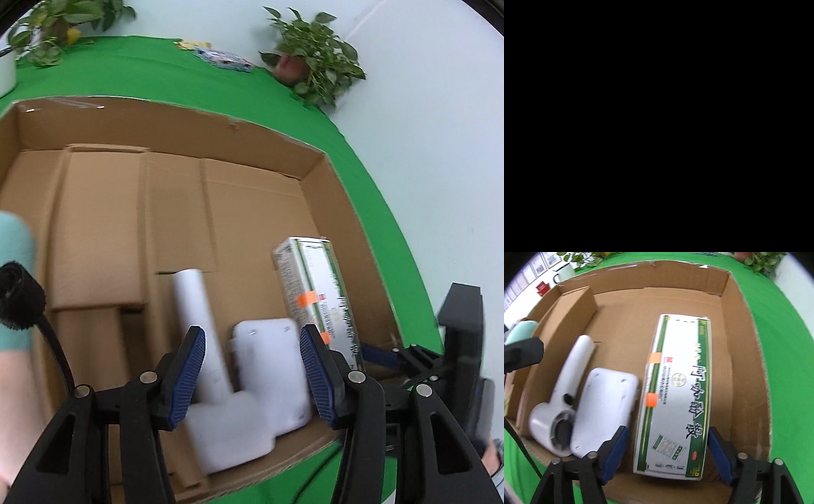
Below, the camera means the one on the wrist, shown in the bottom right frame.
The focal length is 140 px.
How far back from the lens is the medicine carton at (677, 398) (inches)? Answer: 4.2 in.
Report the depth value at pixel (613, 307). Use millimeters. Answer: 226 mm.
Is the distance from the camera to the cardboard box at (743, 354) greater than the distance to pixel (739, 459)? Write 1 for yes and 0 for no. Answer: 1
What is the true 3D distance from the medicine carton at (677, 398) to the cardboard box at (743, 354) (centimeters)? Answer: 9.9 cm.
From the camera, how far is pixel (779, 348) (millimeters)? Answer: 180 mm.
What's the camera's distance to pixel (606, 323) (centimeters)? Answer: 20.6 cm.
